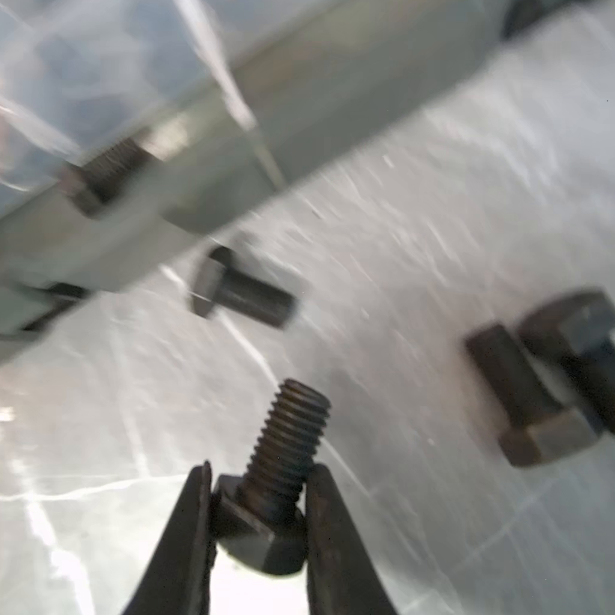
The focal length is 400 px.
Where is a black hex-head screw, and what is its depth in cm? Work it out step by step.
Position in the image: (223, 285)
Opposite edges: (198, 271), (273, 326)
Apparent size = sqrt((273 - 198)**2 + (326 - 271)**2) = 93 px
Physical size ~ 3.0 cm
Distance = focal length * physical size / apparent size = 400 * 3.0 / 93 = 12.9 cm
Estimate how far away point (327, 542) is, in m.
0.07
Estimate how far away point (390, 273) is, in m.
0.14
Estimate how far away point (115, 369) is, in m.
0.16
